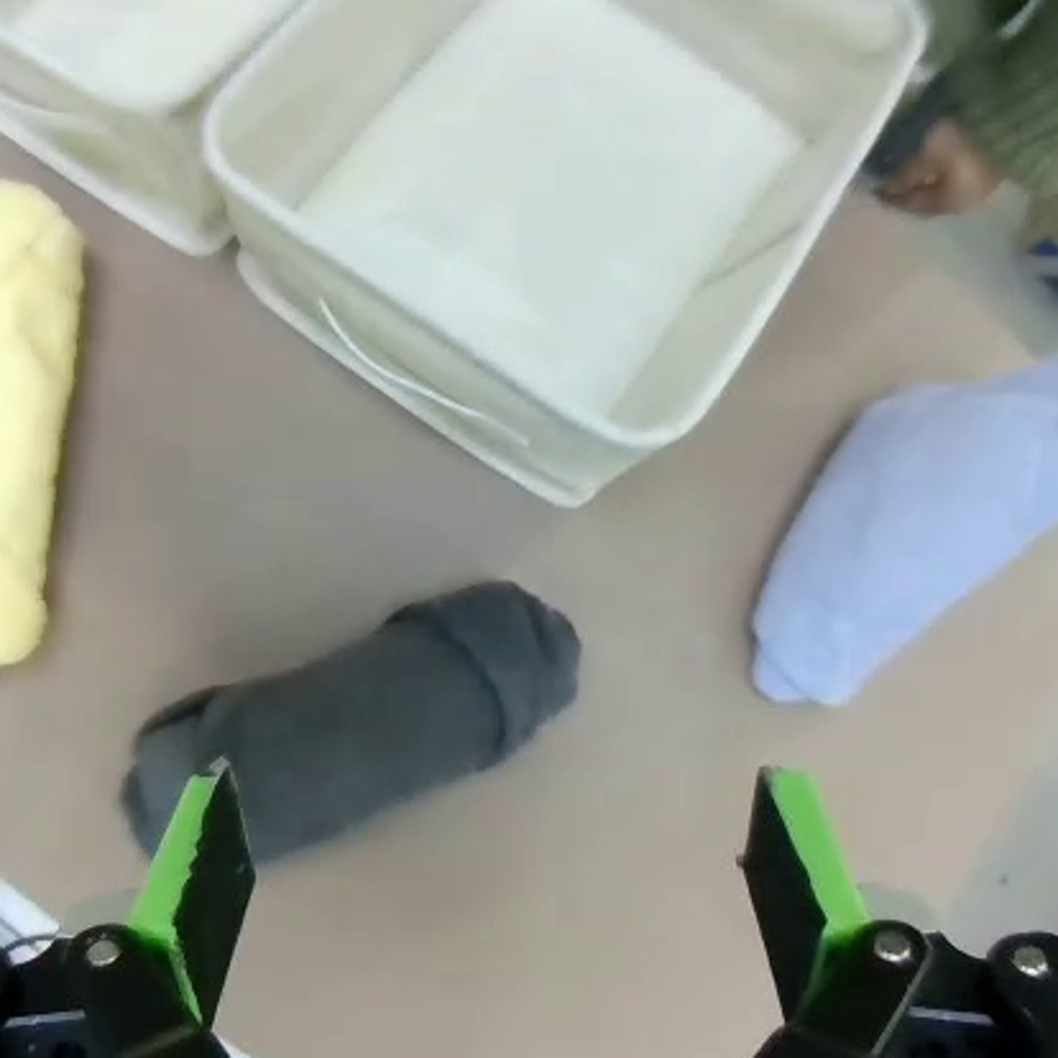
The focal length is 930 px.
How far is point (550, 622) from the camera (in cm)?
39.5
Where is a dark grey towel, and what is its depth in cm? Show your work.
Pixel: (433, 698)
Endpoints: (132, 820), (573, 637)
Size in pixels = √((573 - 132)² + (820 - 637)²) = 477 px
Real size ≈ 20.5 cm
Distance = focal length × real size / size in pixels = 930 × 20.5 / 477 = 40.0 cm
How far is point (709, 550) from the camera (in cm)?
47.5
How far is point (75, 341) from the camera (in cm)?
40.6
